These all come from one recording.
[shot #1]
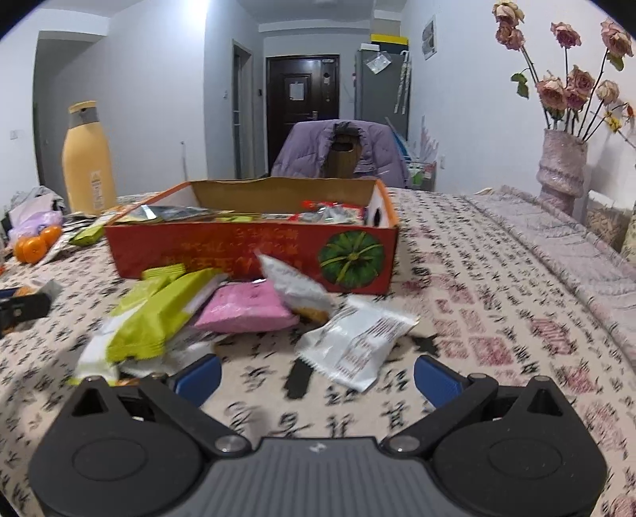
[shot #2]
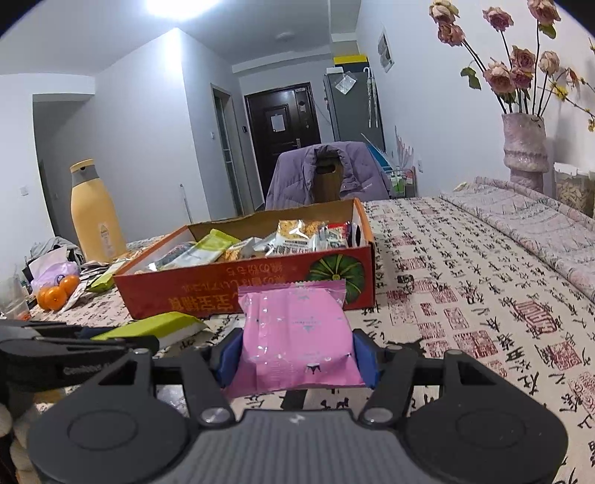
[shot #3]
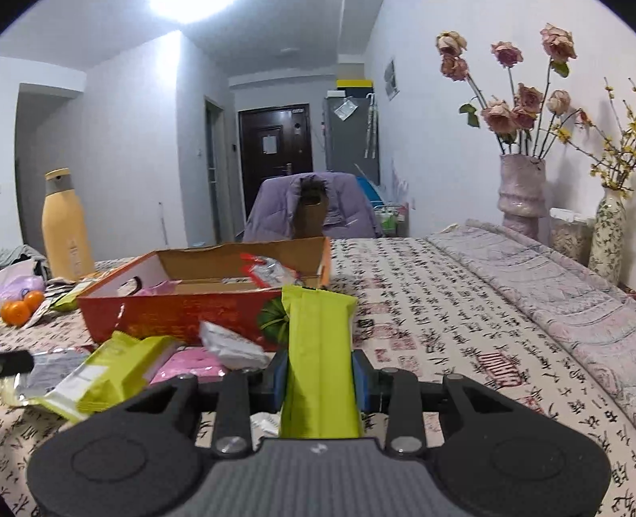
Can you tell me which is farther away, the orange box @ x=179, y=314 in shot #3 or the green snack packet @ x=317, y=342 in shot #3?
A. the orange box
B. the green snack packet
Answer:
A.
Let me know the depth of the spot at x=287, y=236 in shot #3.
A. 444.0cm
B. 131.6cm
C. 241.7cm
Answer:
B.
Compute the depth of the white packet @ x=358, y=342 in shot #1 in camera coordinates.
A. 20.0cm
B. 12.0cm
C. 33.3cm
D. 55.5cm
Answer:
A.
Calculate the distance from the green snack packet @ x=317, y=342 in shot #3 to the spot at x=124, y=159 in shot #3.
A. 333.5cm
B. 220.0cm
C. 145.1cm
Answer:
A.
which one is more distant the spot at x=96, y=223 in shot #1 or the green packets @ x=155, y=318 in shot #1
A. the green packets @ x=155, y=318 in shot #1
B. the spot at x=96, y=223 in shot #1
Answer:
B.
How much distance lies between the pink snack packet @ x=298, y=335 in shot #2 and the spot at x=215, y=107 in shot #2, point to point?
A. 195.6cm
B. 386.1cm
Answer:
B.
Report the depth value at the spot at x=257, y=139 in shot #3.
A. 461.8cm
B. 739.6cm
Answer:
A.
